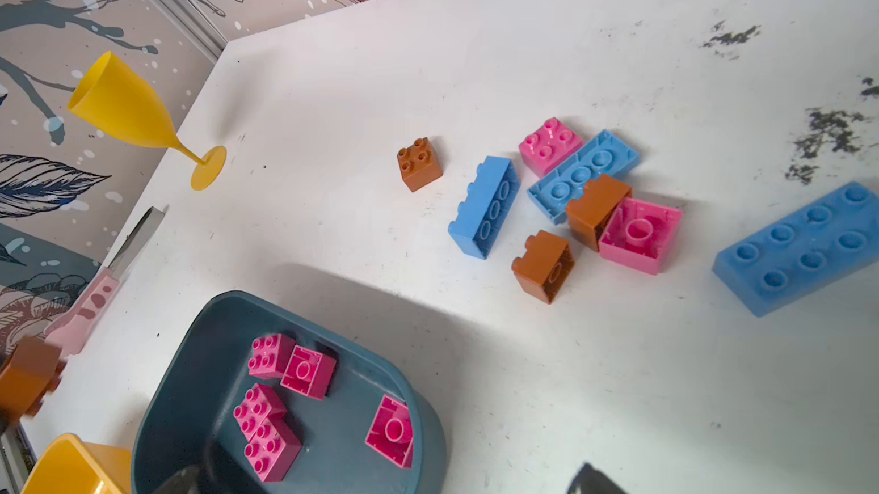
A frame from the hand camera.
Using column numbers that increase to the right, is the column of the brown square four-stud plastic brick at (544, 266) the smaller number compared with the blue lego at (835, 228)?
yes
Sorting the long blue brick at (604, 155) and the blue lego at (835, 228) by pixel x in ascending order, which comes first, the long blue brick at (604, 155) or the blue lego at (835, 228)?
the long blue brick
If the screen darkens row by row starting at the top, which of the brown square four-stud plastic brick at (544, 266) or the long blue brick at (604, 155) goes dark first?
the long blue brick
